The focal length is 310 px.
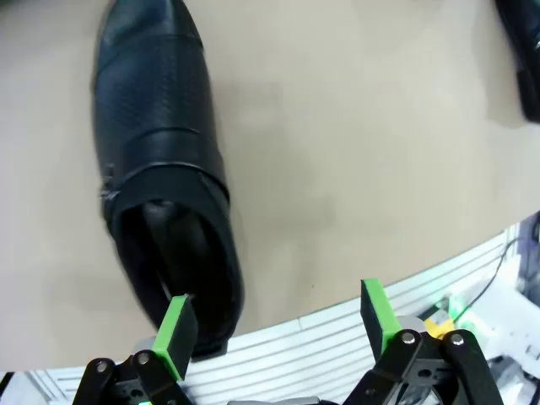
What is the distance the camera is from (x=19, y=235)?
21.4cm

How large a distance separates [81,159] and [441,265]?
1.838 ft

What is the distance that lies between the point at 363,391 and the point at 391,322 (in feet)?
0.109

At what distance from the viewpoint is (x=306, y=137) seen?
0.249 m

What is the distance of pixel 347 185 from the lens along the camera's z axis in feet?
0.875

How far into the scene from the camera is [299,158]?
9.91 inches

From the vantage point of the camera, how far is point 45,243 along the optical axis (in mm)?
222

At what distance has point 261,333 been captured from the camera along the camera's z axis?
454mm

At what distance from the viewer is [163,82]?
165 mm

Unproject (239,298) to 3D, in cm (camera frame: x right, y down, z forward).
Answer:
(-1.8, 5.3, 17.4)

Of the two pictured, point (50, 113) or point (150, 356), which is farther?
point (50, 113)

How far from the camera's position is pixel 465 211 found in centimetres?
30.6

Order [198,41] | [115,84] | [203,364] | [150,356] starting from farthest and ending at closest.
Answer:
[203,364] → [198,41] → [115,84] → [150,356]

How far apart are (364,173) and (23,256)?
1.082ft

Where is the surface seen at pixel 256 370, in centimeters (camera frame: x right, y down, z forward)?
(-2.3, 27.9, 47.4)

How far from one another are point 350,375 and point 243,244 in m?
0.437

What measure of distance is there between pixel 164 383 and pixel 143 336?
0.210 meters

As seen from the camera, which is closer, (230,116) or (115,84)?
(115,84)

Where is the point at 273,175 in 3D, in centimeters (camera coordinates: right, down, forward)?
(0.3, -2.7, 25.1)

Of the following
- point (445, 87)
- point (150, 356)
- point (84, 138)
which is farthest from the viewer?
point (445, 87)

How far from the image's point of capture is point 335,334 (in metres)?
0.484

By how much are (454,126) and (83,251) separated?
0.380 metres

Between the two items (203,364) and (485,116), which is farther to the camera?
(203,364)
